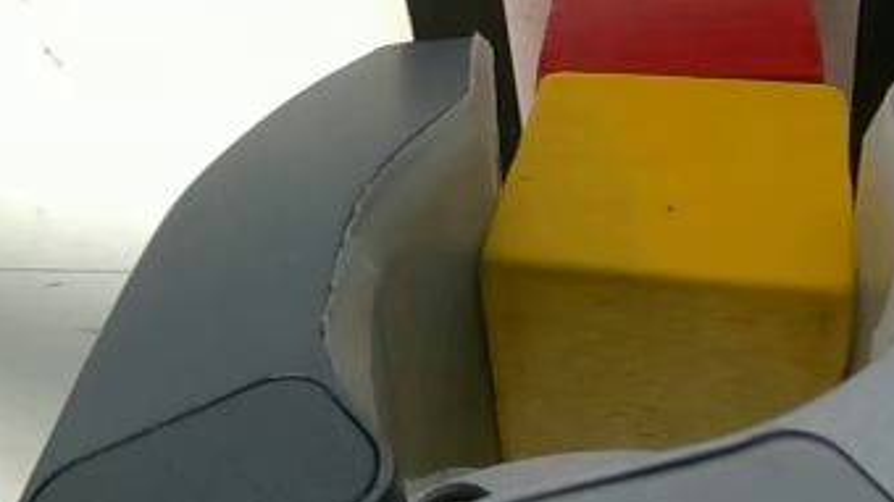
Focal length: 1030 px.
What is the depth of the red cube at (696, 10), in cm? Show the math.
Real size ≈ 4.1 cm
Endpoints: (551, 8), (817, 13)
Size in pixels = sqrt((817 - 551)^2 + (13 - 8)^2) = 266 px
Distance = focal length * real size / size in pixels = 1030 * 4.1 / 266 = 15.9 cm
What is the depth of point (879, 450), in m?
0.062
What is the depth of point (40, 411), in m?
0.287
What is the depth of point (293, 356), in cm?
7.7
